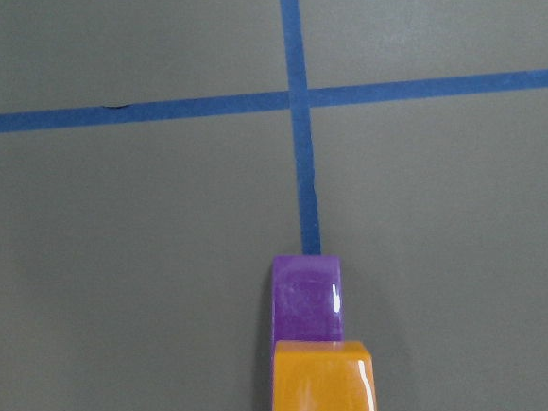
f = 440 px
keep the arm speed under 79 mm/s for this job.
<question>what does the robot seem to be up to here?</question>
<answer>picking or placing blocks</answer>
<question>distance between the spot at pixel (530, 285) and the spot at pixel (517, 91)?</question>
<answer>4.0 inches.</answer>
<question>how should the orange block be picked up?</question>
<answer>gently, gripping its sides</answer>
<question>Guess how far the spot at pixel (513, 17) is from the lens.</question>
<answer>9.1 inches.</answer>
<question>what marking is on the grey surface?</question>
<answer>crossing blue lines</answer>
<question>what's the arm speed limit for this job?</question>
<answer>the arm should stay under 79 mm/s.</answer>
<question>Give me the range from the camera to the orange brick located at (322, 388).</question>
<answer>5.9 inches.</answer>
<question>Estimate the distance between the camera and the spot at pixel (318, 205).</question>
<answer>8.9 inches.</answer>
